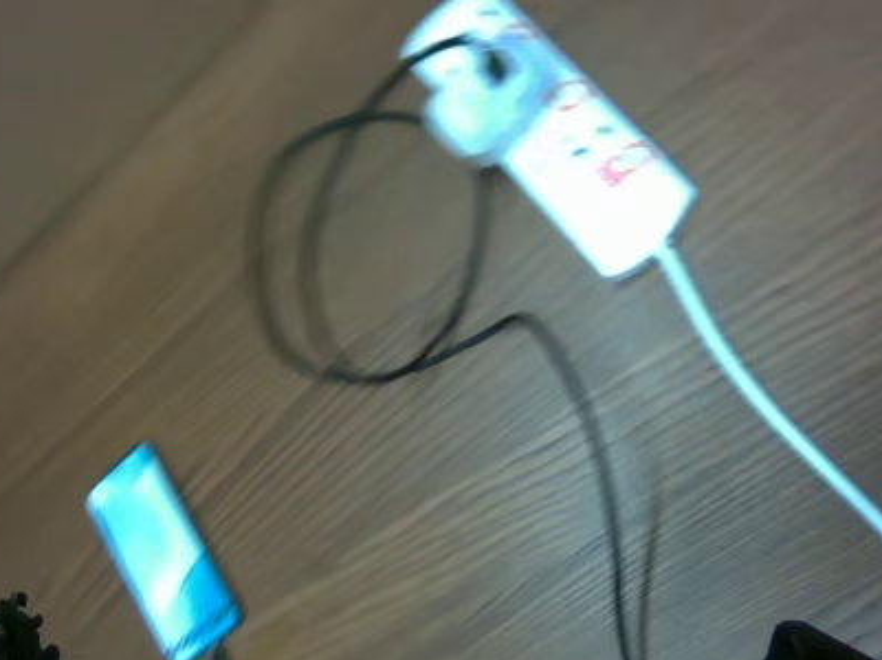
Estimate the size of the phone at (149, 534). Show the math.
True size ≈ 15.6 cm
Opposite edges: (114, 469), (210, 647)
Size in pixels = sqrt((210 - 114)^2 + (647 - 469)^2) = 202 px
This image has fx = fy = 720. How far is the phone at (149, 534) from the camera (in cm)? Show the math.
Distance = focal length * true size / size in pixels = 720 * 15.6 / 202 = 55.6 cm
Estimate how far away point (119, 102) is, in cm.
54.1
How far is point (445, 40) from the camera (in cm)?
44.2
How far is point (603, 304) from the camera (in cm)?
42.6
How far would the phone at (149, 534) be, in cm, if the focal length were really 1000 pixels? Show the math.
Distance = focal length * true size / size in pixels = 1000 * 15.6 / 202 = 77.2 cm
